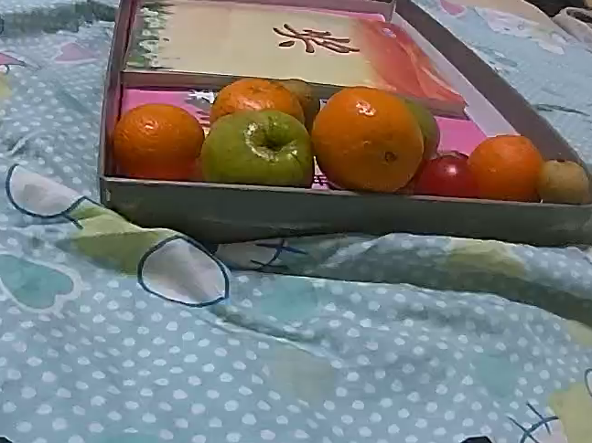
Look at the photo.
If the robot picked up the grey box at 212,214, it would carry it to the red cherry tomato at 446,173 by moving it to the right in the frame.
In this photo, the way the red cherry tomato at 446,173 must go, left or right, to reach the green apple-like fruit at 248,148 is left.
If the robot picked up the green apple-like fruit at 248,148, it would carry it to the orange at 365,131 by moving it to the right in the frame.
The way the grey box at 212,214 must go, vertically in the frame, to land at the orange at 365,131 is up.
